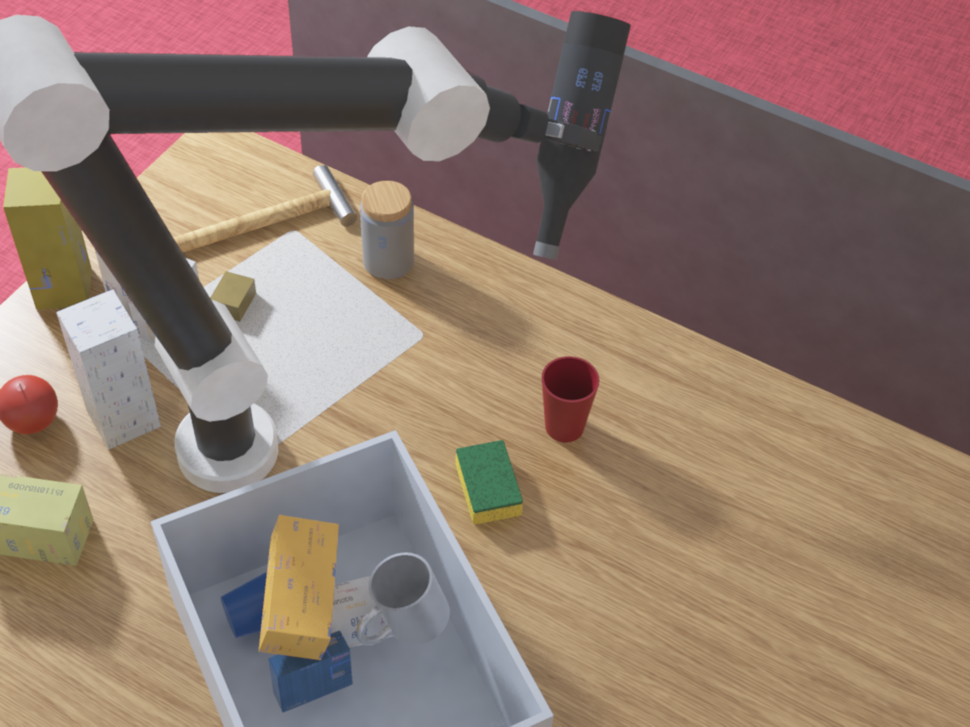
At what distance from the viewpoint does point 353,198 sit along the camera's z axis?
2.209 meters

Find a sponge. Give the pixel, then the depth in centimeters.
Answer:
(488, 482), 185.8 centimeters

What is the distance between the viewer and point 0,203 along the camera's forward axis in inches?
122.42

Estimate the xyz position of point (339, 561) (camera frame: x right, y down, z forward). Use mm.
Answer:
(-180, 244, 1816)

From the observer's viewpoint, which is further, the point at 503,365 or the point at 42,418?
the point at 503,365

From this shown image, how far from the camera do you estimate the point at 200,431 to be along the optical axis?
1.825 m

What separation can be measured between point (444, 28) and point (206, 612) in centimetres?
99.3

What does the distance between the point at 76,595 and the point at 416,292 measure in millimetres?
636

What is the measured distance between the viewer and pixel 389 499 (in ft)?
5.997

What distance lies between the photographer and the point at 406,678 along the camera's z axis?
1.720m

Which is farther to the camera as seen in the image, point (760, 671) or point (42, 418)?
point (42, 418)

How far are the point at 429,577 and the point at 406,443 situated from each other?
1.053 ft

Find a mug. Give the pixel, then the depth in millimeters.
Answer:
[402, 590], 1673 millimeters

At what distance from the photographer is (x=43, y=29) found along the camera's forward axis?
1352 millimetres

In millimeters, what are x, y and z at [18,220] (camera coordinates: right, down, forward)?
(-607, -187, 1917)

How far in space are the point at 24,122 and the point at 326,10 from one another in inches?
44.81

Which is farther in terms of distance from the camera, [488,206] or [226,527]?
[488,206]

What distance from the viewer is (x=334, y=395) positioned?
6.489ft

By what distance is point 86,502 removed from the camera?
1.810 meters
